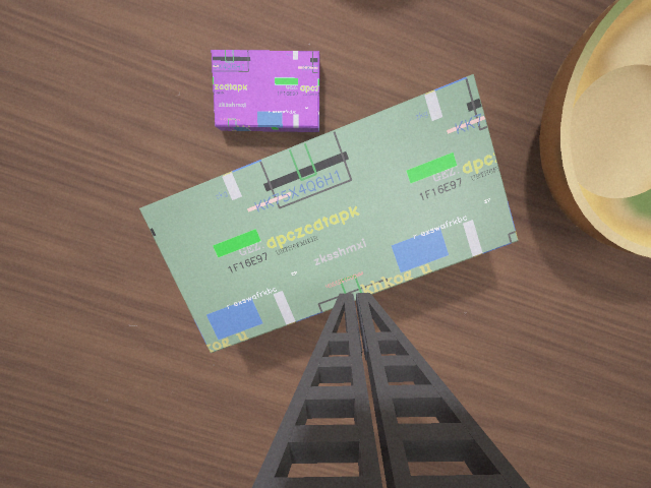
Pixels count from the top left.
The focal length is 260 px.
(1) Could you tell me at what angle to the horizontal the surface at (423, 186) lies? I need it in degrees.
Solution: 0°
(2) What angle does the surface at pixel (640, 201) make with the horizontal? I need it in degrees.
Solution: 26°
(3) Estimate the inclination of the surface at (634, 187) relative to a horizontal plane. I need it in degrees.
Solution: 0°
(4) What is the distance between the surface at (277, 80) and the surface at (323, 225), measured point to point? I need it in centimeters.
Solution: 7.8 cm
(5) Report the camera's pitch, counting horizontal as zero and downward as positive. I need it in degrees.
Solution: 81°
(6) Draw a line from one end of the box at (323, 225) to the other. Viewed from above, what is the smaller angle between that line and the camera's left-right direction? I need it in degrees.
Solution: 21°
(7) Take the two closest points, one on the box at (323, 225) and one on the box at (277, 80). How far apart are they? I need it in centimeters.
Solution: 0.9 cm
